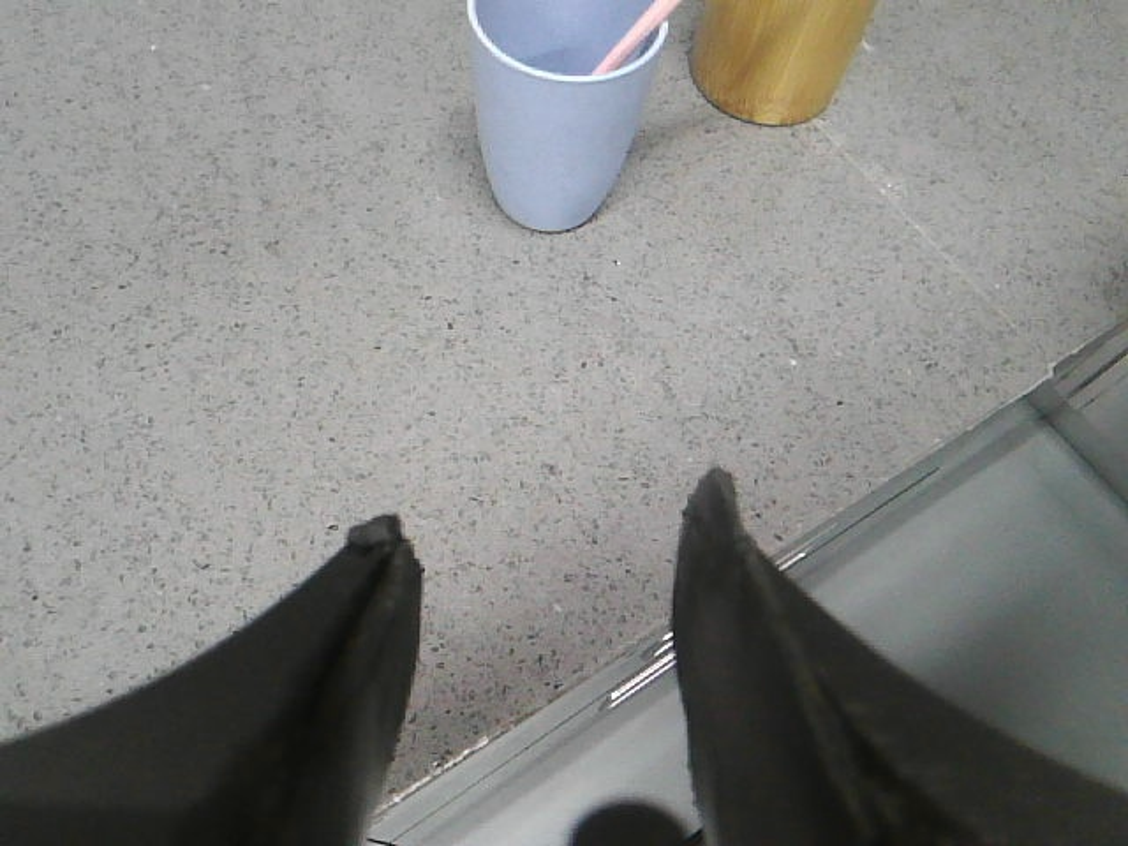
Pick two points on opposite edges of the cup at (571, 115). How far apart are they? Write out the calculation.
Actual span ≈ 6.8 cm
Edges: (476, 115), (640, 115)
Apparent span = 640 − 476 = 164 px
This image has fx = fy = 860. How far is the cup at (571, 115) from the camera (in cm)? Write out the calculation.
Depth = focal length × actual span / apparent span = 860 × 6.8 / 164 = 35.7 cm
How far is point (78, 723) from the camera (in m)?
0.07
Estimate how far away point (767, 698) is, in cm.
8.9
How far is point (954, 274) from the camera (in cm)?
42.6
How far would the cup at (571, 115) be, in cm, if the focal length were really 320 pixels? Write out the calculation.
Depth = focal length × actual span / apparent span = 320 × 6.8 / 164 = 13.3 cm
